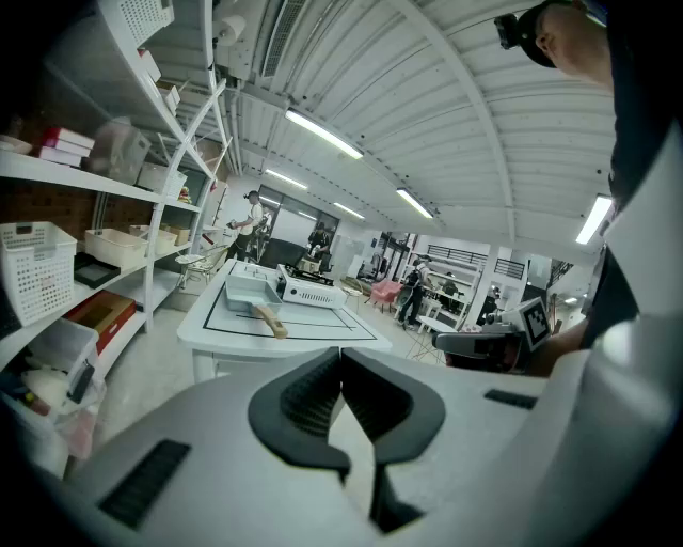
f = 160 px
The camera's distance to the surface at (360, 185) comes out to 3.7 meters.
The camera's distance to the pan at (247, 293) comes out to 0.5 meters.
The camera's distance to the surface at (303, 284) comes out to 0.6 meters.
